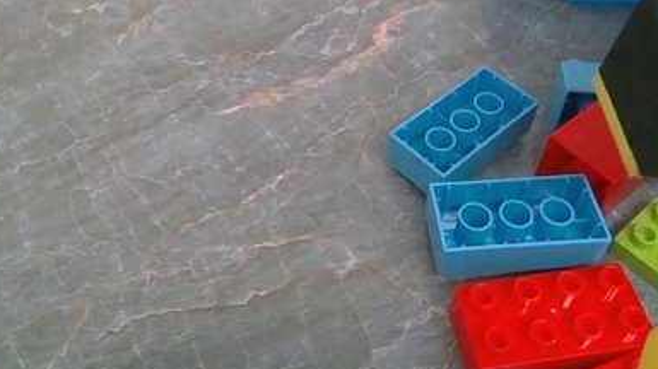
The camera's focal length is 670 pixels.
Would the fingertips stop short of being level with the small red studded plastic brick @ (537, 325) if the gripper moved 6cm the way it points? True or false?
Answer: True.
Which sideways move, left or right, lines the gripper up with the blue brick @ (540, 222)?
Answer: Right.
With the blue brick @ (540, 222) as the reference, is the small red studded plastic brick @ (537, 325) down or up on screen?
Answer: Down.
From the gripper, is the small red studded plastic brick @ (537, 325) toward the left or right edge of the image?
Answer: Right.
